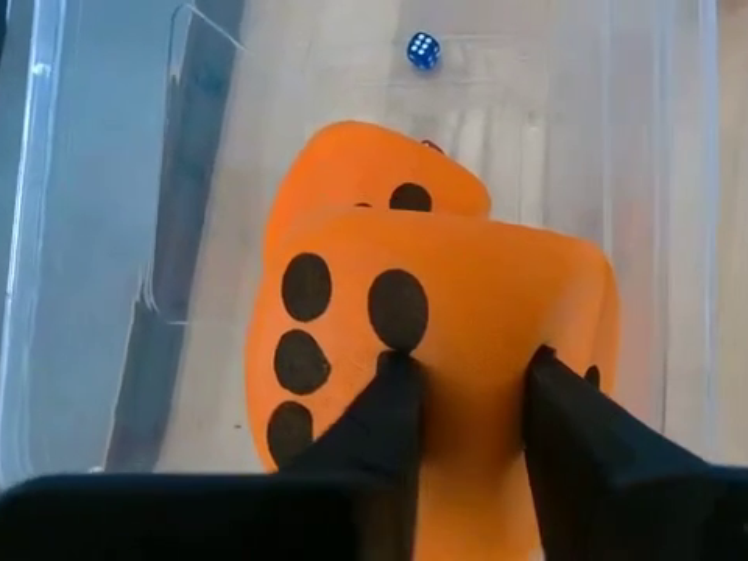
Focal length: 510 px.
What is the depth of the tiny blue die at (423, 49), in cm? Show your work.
Actual size ≈ 2.1 cm
Edge pixels: (423, 31), (423, 70)
Size in the image = 70 - 31 = 39 px
Distance = focal length × actual size / size in the image = 510 × 2.1 / 39 = 27.5 cm
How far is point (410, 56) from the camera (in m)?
0.276
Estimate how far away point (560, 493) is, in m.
0.068
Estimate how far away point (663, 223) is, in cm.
25.5
